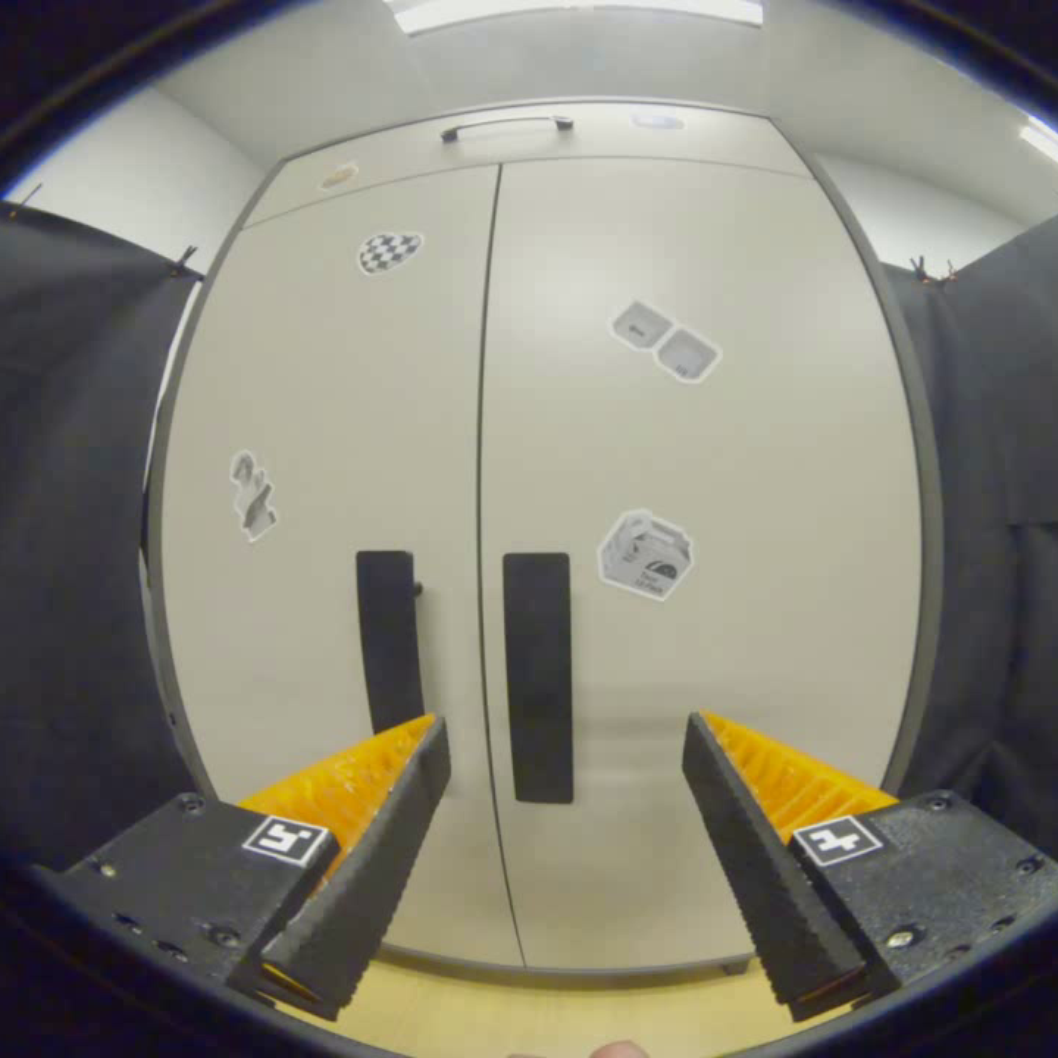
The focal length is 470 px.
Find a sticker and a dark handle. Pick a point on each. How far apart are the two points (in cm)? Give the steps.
Sticker: at (647, 560), depth ≈ 24.1 cm
Dark handle: at (535, 582), depth ≈ 21.9 cm
Difference across the image ≈ 5.8 cm
Depth difference = 24.1 − 21.9 = 2.2 cm
Straight-line distance = √(difference across the image² + depth difference²) = √(5.8² + 2.2²) = 6.2 cm
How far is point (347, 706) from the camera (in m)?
0.250
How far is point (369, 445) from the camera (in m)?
0.250
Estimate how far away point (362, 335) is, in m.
0.252
